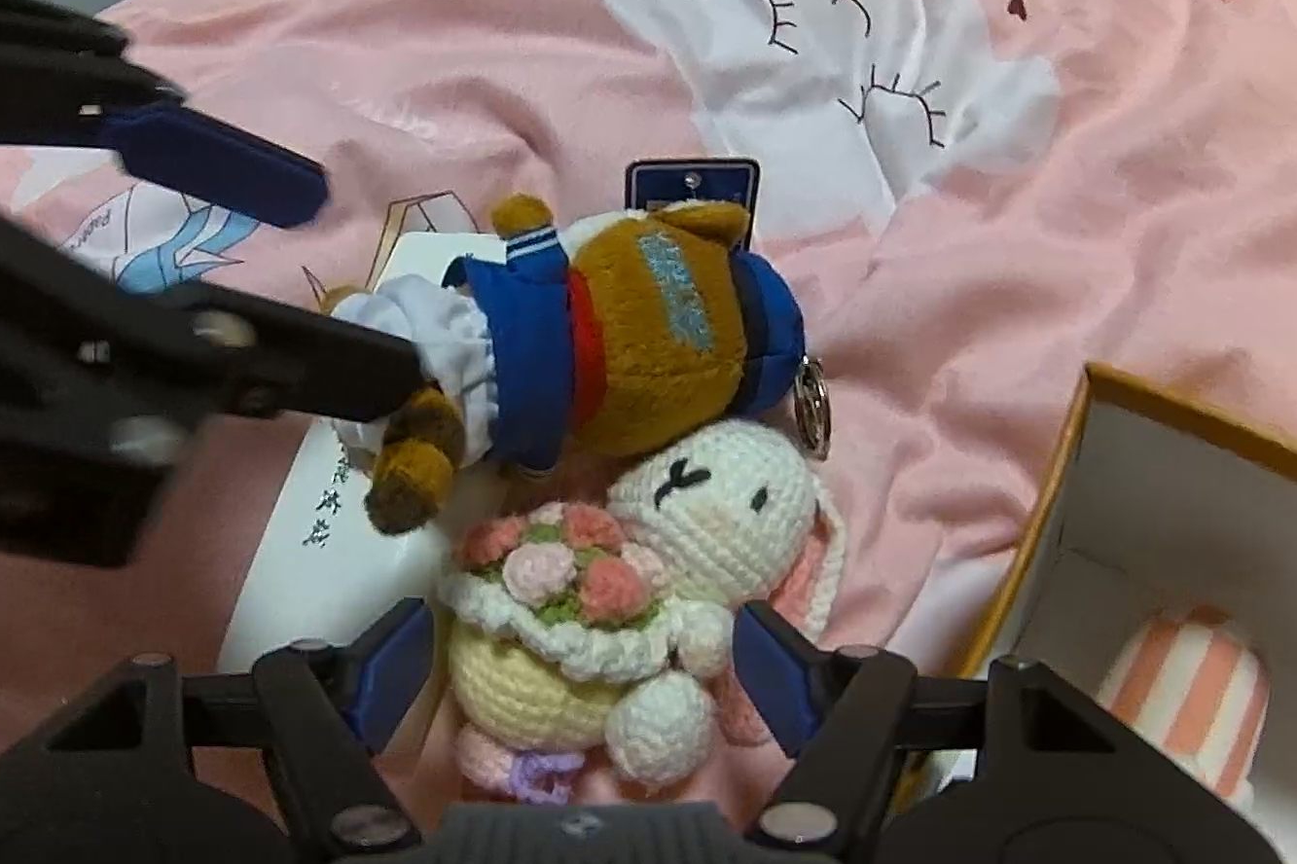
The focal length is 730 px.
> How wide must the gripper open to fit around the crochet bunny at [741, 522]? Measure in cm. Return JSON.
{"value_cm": 6.6}
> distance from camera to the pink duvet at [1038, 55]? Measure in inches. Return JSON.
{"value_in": 8.9}
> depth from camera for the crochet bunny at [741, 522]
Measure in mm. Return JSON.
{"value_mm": 185}
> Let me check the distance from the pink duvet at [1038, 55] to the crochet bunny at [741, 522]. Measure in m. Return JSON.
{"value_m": 0.234}
